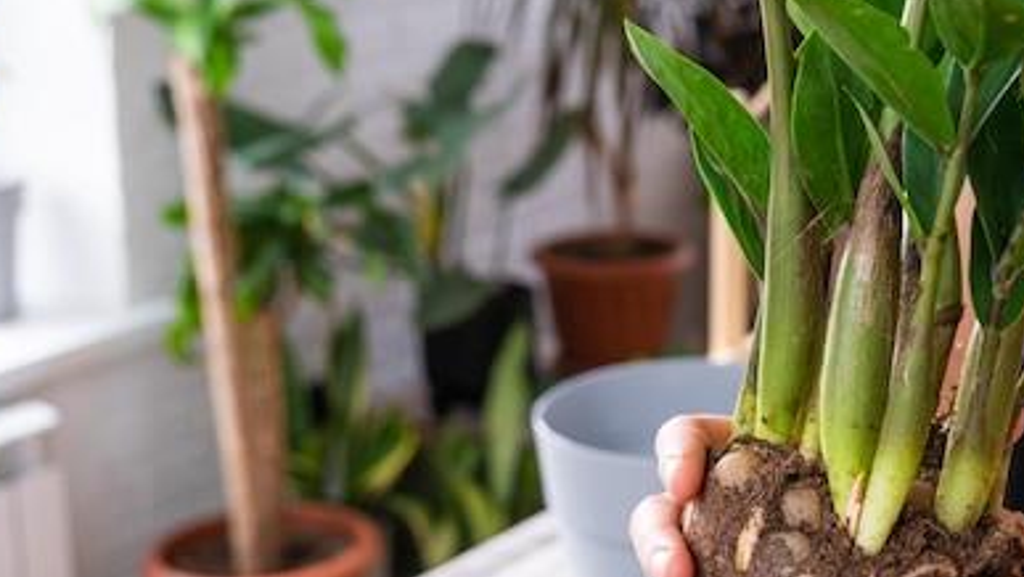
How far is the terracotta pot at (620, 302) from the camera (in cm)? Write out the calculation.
Edges: (533, 257), (689, 257)
Actual size ~ 30.9 cm
Apparent size = 689 - 533 = 156 px
Focal length ~ 1720 px
Distance from the camera = focal length * actual size / apparent size = 1720 * 30.9 / 156 = 340.7 cm
